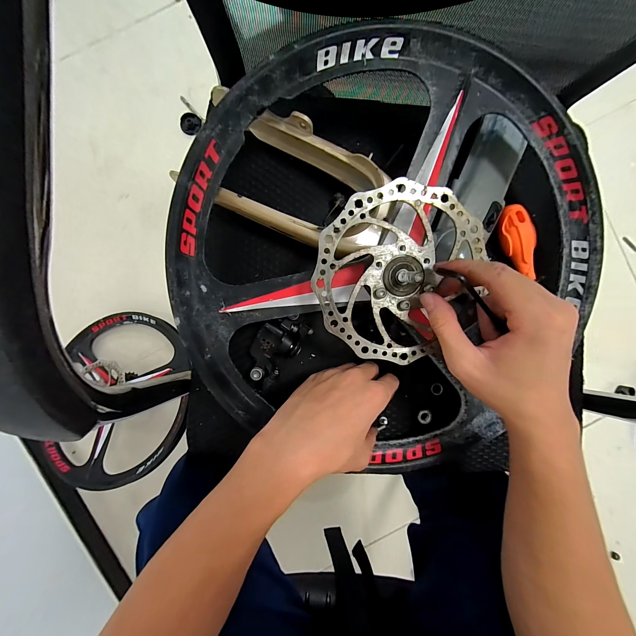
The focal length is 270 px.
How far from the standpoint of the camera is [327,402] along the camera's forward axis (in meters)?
0.220

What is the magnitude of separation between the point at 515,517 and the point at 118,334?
0.881 metres

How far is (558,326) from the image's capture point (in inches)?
6.47

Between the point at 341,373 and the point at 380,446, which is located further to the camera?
the point at 380,446

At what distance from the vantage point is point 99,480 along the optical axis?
607 millimetres

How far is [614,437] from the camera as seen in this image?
834mm

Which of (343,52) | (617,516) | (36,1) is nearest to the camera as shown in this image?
(36,1)

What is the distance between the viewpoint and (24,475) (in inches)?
24.37

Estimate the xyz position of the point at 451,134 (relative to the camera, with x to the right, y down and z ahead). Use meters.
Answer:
(0.122, -0.168, 0.245)

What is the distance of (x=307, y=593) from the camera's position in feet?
1.282

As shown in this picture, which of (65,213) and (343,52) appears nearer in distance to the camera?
(343,52)

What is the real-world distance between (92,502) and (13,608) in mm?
203

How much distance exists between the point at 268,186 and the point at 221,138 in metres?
0.079

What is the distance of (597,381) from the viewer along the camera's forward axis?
0.865 metres

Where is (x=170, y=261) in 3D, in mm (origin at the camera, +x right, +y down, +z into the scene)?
(-131, -51, 238)

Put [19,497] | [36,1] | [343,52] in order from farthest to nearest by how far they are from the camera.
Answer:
[19,497], [343,52], [36,1]

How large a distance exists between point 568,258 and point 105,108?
1051 mm

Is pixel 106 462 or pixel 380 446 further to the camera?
pixel 106 462

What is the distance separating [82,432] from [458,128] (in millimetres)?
371

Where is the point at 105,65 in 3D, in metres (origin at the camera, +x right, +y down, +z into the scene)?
(-0.555, -0.660, 0.701)

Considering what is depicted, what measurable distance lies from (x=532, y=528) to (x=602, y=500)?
3.454 feet

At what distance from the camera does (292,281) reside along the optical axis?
261mm

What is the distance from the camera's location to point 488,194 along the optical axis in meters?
0.284
